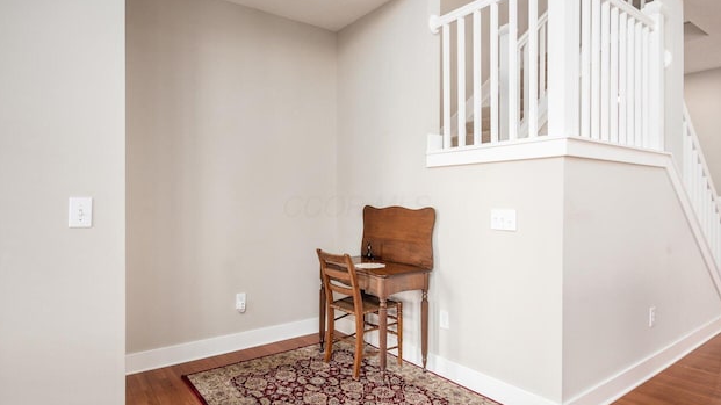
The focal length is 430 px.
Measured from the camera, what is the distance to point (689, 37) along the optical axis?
458 centimetres

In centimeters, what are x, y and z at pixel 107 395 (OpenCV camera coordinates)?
(-108, 83, 181)

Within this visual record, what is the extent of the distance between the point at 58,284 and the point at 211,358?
159cm

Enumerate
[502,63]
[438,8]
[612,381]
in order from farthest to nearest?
[502,63] → [438,8] → [612,381]

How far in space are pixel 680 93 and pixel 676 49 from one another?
0.34 metres

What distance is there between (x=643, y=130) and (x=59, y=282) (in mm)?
3456

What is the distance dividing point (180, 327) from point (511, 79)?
8.86 ft

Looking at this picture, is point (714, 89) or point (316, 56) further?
point (714, 89)

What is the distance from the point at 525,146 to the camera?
2.26 metres

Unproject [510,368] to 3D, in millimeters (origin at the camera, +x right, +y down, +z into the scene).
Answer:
(835, 927, 2387)

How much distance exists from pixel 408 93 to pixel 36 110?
2.19 m

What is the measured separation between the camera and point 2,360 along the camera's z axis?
1615mm

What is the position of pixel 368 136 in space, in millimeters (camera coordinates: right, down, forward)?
(65, -538, 3471)

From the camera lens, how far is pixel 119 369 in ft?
6.04

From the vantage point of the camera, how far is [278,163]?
348cm

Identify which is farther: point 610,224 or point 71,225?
point 610,224

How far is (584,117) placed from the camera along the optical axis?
7.72 feet

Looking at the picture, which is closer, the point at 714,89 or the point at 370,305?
the point at 370,305

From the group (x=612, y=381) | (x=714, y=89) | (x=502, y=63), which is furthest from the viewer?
(x=714, y=89)

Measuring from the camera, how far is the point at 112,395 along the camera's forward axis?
71.8 inches

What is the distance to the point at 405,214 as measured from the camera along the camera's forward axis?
9.96 feet

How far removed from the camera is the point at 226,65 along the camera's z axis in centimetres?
320

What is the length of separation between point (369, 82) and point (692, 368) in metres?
3.10
